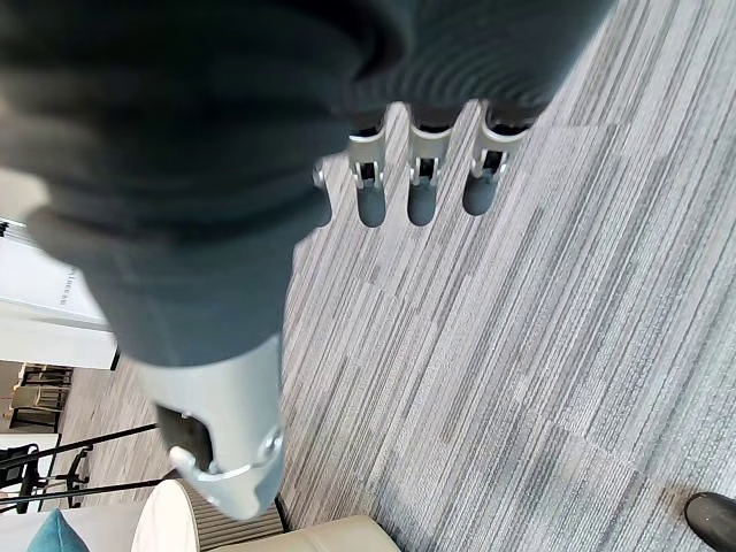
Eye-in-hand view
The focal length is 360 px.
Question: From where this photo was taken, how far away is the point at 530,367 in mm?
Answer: Roughly 667 mm.

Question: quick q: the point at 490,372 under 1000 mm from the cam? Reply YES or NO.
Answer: YES.

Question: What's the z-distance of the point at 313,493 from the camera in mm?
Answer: Roughly 978 mm.

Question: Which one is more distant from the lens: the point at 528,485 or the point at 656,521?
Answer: The point at 528,485.

